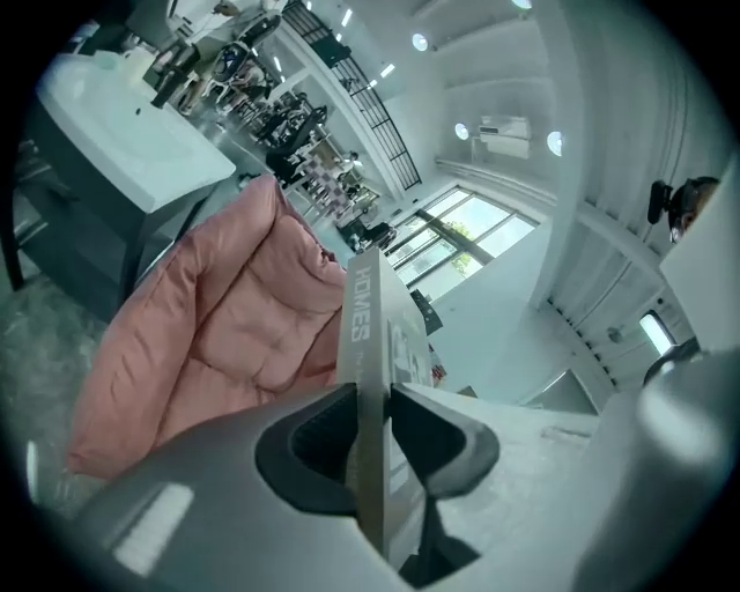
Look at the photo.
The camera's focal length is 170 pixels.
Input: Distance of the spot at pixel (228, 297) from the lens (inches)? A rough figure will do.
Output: It's roughly 16 inches from the lens.
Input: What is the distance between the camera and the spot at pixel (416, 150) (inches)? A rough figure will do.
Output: The depth is 197 inches.
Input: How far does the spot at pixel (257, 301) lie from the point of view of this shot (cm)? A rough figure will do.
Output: Around 47 centimetres.
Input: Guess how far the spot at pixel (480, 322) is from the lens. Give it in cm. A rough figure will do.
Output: The spot at pixel (480, 322) sits about 279 centimetres away.
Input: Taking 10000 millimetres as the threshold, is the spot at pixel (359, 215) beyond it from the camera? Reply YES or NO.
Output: NO
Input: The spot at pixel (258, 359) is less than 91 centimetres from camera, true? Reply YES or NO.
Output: YES
